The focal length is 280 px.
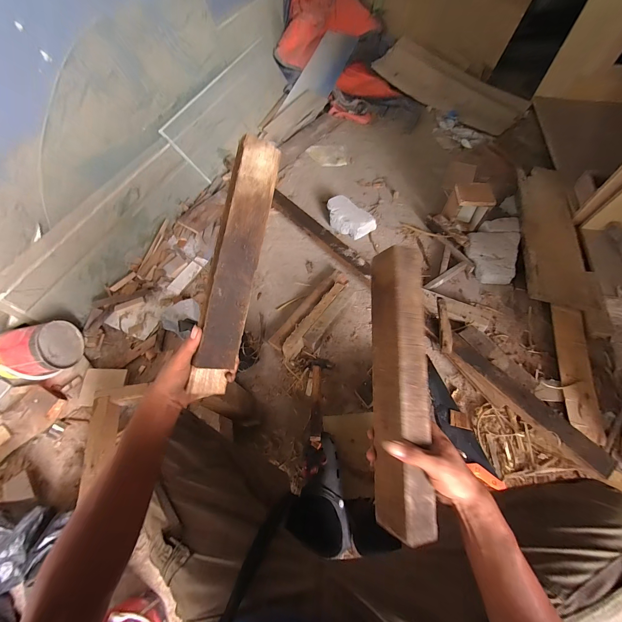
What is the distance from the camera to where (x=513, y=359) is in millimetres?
866

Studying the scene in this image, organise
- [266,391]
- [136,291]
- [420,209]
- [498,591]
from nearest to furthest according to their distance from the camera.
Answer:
[498,591]
[266,391]
[136,291]
[420,209]

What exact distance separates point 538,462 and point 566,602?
1.693ft

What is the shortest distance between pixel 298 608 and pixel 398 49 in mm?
2507

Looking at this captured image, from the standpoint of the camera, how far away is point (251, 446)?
77.7 cm

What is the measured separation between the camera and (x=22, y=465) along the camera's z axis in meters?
0.793

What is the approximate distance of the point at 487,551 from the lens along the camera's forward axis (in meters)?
0.315

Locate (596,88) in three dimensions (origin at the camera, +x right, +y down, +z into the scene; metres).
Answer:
(1.438, -1.118, 1.406)

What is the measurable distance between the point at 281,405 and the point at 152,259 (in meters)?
0.772

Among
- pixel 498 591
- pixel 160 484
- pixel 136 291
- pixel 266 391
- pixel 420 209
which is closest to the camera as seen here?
pixel 498 591

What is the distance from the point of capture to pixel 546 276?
1.001 metres

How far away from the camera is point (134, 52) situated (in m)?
1.051

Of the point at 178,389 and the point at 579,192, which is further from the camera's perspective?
the point at 579,192

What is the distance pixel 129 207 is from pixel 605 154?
74.06 inches

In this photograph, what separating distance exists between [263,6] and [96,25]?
1.061 meters

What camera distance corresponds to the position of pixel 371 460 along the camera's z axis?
38.7cm

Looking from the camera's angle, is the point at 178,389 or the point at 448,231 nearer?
the point at 178,389

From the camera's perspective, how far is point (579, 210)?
1.033 meters

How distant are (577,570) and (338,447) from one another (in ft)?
1.618

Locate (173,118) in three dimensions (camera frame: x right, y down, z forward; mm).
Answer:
(-611, -852, 1238)

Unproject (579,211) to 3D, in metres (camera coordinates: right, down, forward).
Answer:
(0.993, -0.366, 1.032)

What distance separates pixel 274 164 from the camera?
0.404 meters

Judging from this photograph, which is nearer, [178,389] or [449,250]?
[178,389]
